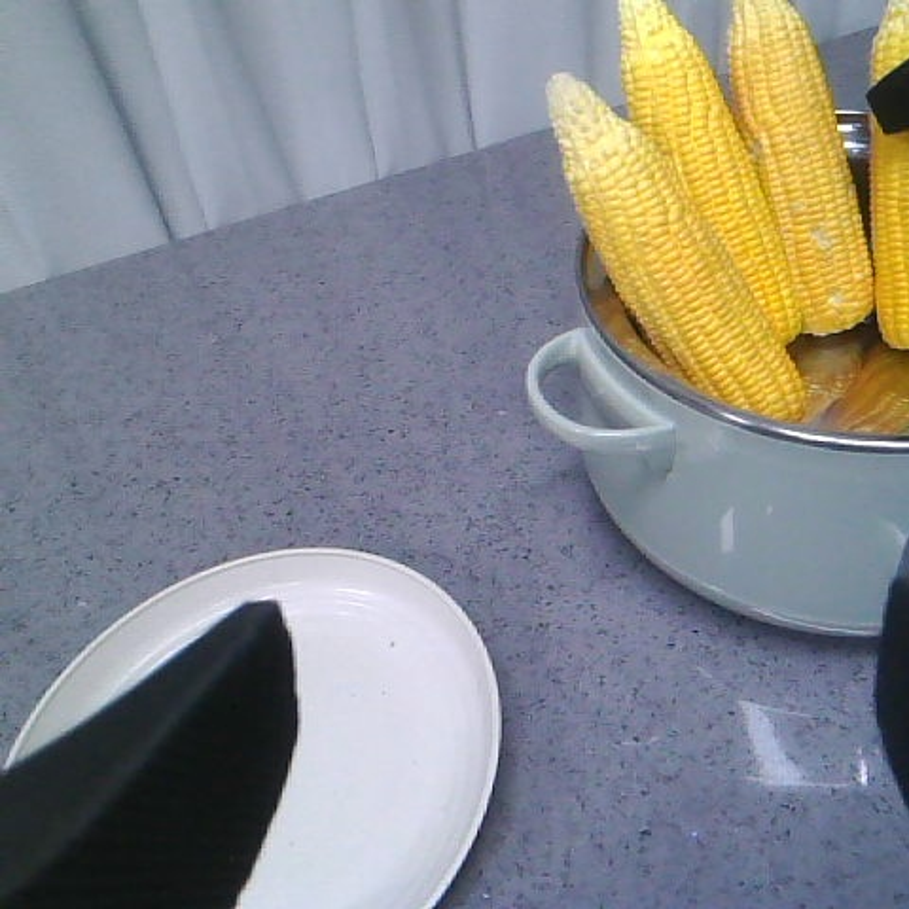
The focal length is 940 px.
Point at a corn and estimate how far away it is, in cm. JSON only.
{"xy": [781, 86], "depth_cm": 43.1}
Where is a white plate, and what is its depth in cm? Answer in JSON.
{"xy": [392, 767], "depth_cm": 38.2}
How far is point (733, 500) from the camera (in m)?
0.36
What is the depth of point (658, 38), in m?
0.41
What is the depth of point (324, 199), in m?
0.72
